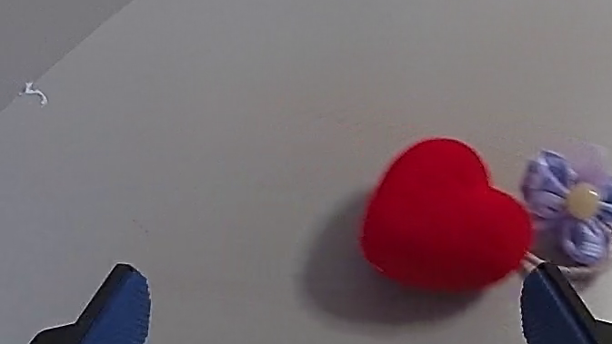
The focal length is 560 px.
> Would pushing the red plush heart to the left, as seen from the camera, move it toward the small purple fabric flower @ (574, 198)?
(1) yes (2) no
(2) no
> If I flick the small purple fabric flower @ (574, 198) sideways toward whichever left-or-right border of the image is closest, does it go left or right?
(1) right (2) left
(1) right
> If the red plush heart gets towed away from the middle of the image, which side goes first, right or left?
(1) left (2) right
(2) right
